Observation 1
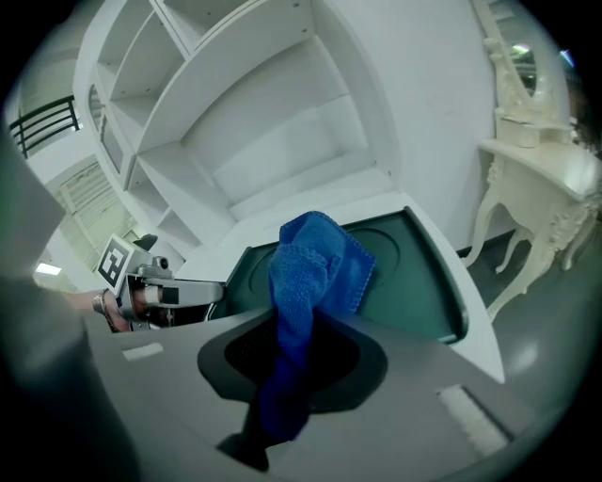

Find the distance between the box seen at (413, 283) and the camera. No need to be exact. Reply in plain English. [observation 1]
Depth: 9 centimeters.
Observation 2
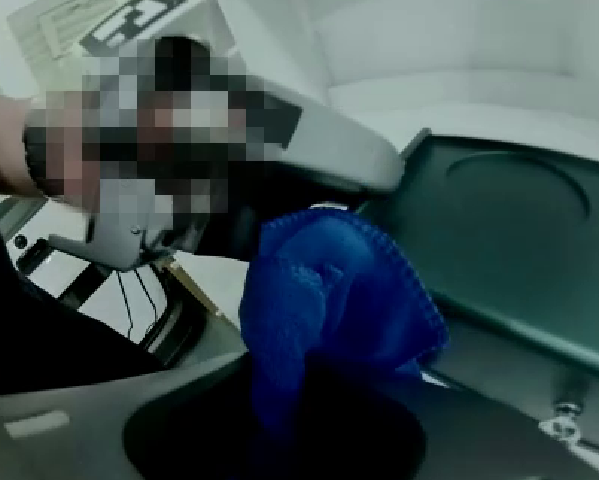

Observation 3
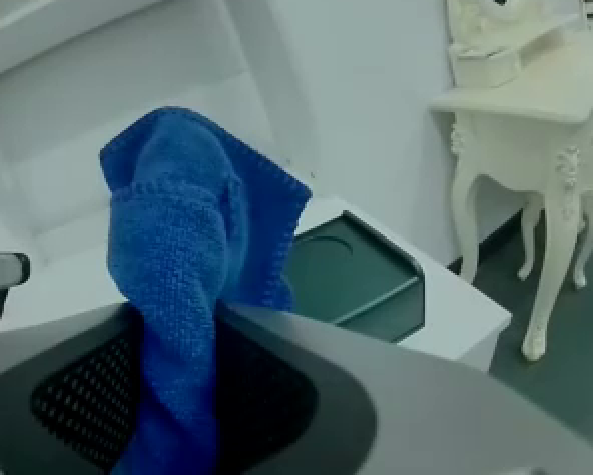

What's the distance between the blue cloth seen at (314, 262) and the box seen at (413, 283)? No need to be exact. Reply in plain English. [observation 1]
The distance is about 8 centimeters.
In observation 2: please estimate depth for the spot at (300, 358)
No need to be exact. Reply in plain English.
The spot at (300, 358) sits about 8 centimeters away.
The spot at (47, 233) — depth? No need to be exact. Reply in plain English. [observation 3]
62 centimeters or so.
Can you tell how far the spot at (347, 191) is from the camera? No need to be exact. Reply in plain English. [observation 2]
It's roughly 10 centimeters from the lens.
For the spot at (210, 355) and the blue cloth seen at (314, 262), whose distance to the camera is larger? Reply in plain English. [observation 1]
The blue cloth seen at (314, 262) is further.
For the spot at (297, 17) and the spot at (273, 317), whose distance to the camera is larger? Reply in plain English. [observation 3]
The spot at (297, 17) is deeper.
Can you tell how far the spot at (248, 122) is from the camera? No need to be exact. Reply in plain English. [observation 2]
Depth: 8 centimeters.
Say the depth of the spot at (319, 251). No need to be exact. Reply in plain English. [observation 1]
About 10 centimeters.
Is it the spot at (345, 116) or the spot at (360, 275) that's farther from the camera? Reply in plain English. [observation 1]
That would be the spot at (345, 116).
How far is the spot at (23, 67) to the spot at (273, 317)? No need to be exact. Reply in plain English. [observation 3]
About 81 centimeters, straight-line.
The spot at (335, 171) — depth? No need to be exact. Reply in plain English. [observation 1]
Roughly 48 centimeters.
